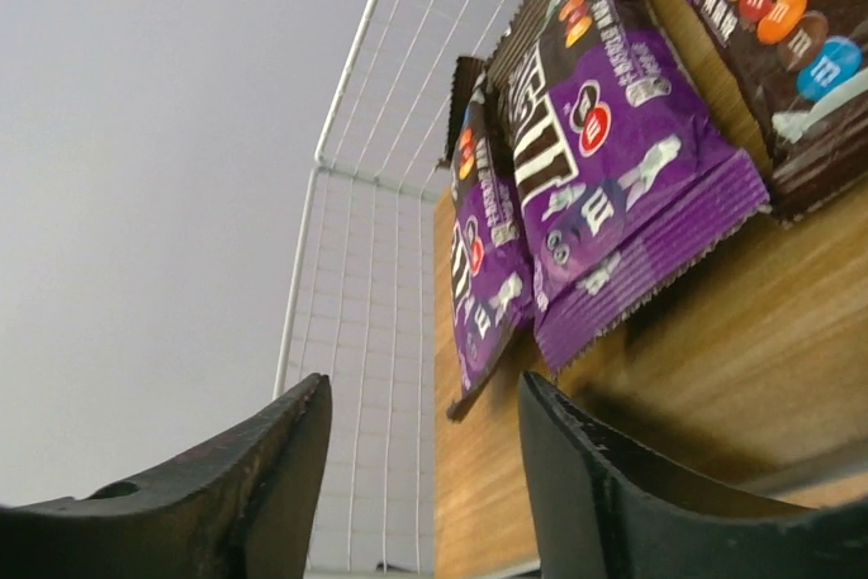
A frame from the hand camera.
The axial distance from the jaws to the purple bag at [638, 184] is 8 mm.
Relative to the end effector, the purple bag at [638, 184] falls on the right.
